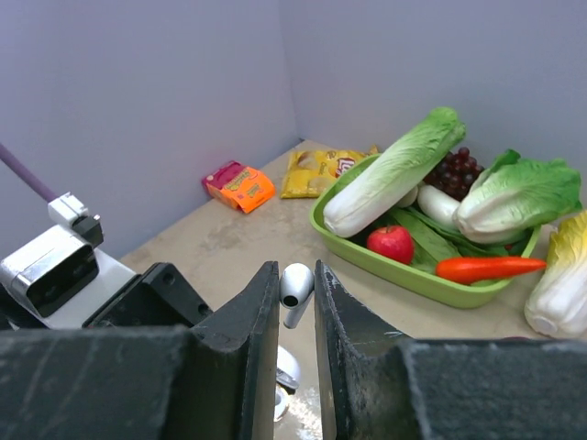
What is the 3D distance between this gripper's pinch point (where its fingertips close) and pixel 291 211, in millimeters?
654

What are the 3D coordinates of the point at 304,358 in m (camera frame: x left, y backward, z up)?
(-0.006, -0.538, -0.199)

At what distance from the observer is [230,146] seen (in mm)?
912

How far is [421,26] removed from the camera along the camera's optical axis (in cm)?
62.3

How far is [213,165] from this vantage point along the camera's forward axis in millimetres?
900

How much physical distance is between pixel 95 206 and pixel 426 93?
700 millimetres

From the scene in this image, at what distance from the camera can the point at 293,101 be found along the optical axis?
3.249 ft

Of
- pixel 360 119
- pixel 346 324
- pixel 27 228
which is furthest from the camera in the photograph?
pixel 360 119

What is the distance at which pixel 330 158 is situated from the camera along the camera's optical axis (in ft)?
2.877

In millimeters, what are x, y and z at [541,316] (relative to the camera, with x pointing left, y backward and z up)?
(-322, -477, -122)

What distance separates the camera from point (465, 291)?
49.5 centimetres

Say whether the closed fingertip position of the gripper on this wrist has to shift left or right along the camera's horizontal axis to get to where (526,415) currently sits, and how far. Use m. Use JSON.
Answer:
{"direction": "right", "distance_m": 0.020}

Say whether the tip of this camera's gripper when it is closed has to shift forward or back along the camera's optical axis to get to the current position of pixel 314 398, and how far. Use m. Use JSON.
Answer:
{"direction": "forward", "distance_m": 0.343}

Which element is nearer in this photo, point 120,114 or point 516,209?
point 516,209

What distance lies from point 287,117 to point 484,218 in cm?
63.6

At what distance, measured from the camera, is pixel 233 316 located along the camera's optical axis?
0.087 meters

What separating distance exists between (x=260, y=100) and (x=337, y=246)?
49.1 centimetres

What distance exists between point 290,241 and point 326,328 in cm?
64.7

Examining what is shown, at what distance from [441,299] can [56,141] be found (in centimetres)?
71.6

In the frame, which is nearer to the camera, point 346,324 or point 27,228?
point 346,324

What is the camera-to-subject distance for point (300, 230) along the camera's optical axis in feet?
2.458

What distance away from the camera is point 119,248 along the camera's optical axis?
0.812 meters

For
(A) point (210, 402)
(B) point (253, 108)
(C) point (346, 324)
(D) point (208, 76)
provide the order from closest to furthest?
1. (A) point (210, 402)
2. (C) point (346, 324)
3. (D) point (208, 76)
4. (B) point (253, 108)

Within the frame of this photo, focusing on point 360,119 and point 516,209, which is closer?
point 516,209

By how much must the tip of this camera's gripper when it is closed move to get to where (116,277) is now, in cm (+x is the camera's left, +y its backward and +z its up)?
(12.4, -9.6, -1.8)

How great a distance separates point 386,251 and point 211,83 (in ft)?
1.795

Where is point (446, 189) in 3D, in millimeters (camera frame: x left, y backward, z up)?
(-256, -633, 64)
